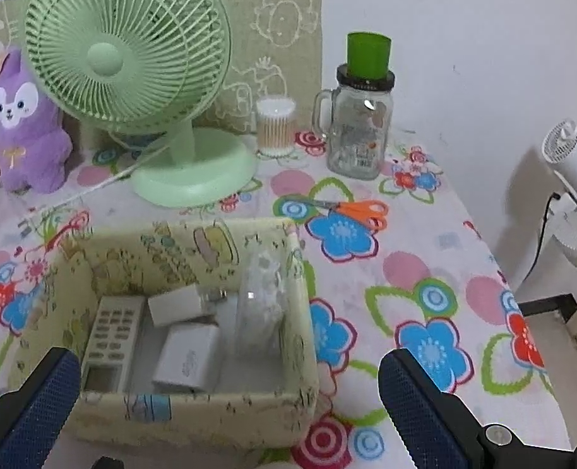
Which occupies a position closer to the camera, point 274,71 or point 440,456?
point 440,456

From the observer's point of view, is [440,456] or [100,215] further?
[100,215]

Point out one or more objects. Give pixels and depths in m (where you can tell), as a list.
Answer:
- white remote control (108,339): 0.299 m
- purple plush (29,122): 0.435 m
- glass mug jar (355,128)
- yellow fabric box (194,406): 0.196 m
- flowered tablecloth (440,292): 0.383 m
- green desk fan (130,65): 0.301 m

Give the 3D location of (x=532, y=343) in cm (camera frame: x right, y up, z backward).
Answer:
(26.0, -10.8, -33.8)

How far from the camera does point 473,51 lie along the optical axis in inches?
21.73

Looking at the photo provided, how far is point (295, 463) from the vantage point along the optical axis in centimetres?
25.9

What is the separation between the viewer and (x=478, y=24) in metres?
0.518

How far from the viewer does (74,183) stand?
0.509 meters

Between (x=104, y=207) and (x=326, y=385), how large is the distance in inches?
14.06

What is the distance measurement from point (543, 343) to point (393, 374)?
55.93 inches

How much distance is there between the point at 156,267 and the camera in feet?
1.058

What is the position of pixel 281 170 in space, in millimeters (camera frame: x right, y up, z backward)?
(-9, 88, -528)

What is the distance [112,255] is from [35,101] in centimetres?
30.5

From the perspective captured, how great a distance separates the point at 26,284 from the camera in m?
0.370

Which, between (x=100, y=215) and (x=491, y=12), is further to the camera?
(x=491, y=12)

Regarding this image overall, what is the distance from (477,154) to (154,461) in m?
0.735

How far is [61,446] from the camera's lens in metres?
0.247

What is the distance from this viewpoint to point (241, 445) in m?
0.251
